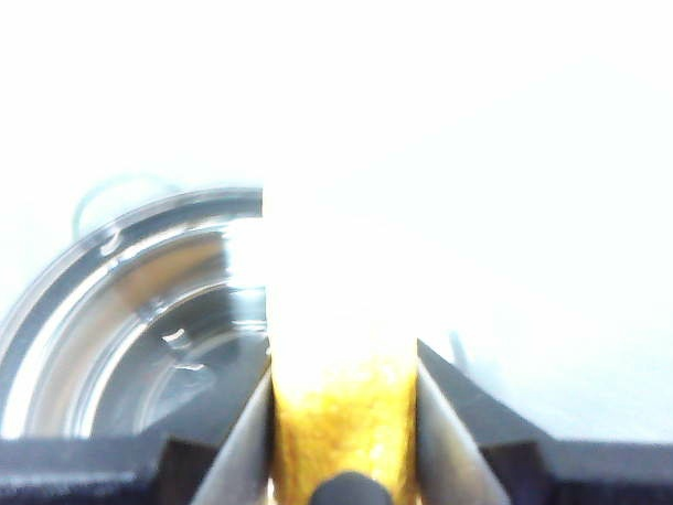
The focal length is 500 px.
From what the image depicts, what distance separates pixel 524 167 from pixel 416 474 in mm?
448

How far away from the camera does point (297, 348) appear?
9.7cm

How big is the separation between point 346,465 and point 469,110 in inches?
19.06

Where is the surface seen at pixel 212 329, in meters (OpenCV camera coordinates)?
(-0.079, 0.049, 0.318)

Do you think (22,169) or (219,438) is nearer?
(219,438)

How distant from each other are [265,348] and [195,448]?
0.051 metres

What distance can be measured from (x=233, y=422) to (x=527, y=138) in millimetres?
500

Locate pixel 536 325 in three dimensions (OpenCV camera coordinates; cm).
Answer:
(17.3, 6.3, 43.0)

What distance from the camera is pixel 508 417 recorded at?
0.291 feet

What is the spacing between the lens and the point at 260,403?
9.9 centimetres

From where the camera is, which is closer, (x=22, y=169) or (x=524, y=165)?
(x=22, y=169)

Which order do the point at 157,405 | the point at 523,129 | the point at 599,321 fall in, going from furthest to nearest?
the point at 523,129, the point at 599,321, the point at 157,405

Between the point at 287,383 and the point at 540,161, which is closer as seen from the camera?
the point at 287,383

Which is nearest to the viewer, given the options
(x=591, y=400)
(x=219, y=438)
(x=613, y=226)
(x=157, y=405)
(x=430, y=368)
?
(x=219, y=438)

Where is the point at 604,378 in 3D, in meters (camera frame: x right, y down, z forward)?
(0.224, 0.106, 0.416)

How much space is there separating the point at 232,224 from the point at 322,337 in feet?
0.663

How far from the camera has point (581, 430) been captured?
0.396 metres

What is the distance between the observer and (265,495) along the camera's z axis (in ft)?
0.353

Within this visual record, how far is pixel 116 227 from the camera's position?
26.0 centimetres

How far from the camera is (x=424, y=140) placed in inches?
19.73

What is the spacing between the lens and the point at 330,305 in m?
0.096

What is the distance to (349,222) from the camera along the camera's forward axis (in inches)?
4.38

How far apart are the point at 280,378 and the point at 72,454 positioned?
49 mm
